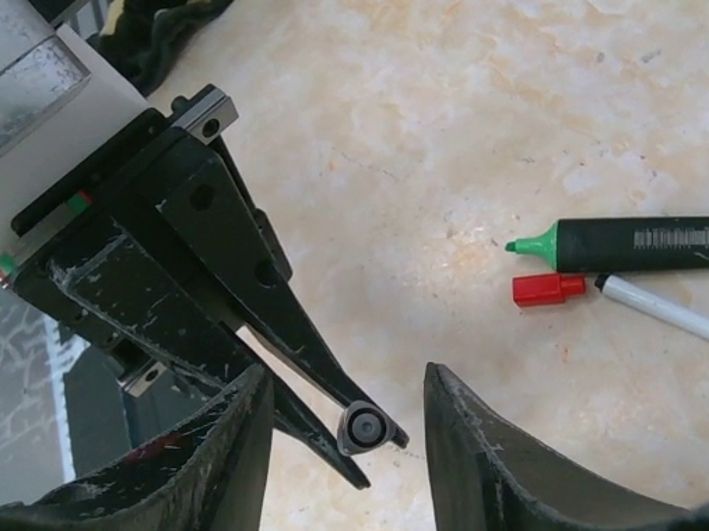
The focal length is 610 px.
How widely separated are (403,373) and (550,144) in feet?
0.48

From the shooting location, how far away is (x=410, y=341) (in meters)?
0.33

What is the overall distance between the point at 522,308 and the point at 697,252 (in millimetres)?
83

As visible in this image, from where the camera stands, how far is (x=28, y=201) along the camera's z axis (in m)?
0.15

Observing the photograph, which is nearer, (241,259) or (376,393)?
(241,259)

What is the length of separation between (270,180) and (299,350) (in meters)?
0.25

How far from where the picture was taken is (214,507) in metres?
0.08

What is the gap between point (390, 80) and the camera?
39.7 centimetres

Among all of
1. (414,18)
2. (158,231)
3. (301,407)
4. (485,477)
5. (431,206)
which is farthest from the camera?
(414,18)

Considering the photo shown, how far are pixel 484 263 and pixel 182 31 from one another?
0.34 metres

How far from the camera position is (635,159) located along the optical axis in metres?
0.30

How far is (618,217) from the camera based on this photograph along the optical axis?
28.7 centimetres

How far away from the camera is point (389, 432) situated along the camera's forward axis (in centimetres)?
20.3

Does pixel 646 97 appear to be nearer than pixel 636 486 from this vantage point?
No

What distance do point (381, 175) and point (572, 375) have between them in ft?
0.55

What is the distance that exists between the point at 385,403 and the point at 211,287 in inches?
6.69

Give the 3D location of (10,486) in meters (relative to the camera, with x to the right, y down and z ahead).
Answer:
(-0.250, 0.161, 0.433)

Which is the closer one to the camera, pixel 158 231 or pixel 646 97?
pixel 158 231

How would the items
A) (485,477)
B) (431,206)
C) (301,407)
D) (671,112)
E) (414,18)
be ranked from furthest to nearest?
(414,18) > (431,206) > (671,112) > (301,407) > (485,477)

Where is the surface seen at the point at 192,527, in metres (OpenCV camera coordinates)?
(-0.019, 0.030, 0.068)

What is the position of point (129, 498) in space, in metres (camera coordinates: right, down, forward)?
(-0.026, 0.027, 0.069)

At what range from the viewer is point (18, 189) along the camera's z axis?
0.15 m

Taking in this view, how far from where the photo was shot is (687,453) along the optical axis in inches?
9.89
